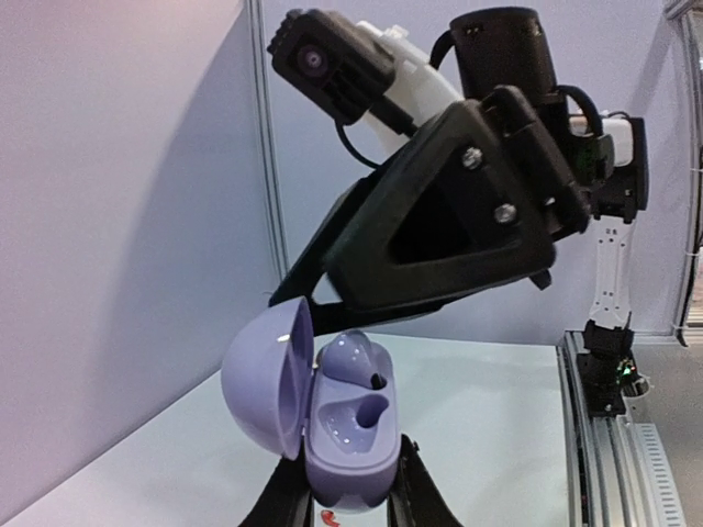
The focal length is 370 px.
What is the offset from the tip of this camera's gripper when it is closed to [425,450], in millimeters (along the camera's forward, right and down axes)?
(402, 113, 233)

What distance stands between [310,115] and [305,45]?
790 millimetres

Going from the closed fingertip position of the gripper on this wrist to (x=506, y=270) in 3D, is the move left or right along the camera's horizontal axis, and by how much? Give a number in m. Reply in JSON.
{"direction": "right", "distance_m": 0.049}

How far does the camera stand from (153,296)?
0.636 metres

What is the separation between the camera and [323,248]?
13.2cm

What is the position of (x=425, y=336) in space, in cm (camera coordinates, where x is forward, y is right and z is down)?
(91.3, 19.3, 19.8)

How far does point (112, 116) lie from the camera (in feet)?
1.738

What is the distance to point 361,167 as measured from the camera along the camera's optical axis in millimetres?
863

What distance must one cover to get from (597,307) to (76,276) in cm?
82.8

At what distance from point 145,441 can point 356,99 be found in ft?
2.147

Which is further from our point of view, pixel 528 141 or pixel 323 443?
pixel 528 141

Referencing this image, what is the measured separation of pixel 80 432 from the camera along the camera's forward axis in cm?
46.7

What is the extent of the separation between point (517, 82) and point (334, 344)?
0.170 m

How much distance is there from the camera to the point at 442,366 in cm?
71.8

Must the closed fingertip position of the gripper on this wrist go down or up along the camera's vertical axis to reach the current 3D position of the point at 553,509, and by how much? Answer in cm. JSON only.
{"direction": "down", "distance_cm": 26.0}

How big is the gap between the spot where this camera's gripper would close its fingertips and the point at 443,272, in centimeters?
5.6

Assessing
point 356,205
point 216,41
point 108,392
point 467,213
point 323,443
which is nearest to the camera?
point 323,443

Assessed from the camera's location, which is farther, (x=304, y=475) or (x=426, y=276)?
(x=426, y=276)

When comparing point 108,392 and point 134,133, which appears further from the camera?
point 134,133

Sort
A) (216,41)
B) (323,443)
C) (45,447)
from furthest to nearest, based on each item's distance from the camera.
(216,41) > (45,447) > (323,443)

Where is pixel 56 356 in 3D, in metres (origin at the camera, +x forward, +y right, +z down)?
(0.446, -0.454, 0.154)

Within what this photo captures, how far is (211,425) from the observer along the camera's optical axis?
588 millimetres

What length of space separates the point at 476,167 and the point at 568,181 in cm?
3.7

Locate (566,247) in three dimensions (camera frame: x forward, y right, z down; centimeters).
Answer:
(72.0, 47.3, -2.1)

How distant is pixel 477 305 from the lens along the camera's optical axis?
33.14 inches

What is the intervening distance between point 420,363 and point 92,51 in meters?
0.856

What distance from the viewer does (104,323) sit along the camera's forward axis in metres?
0.535
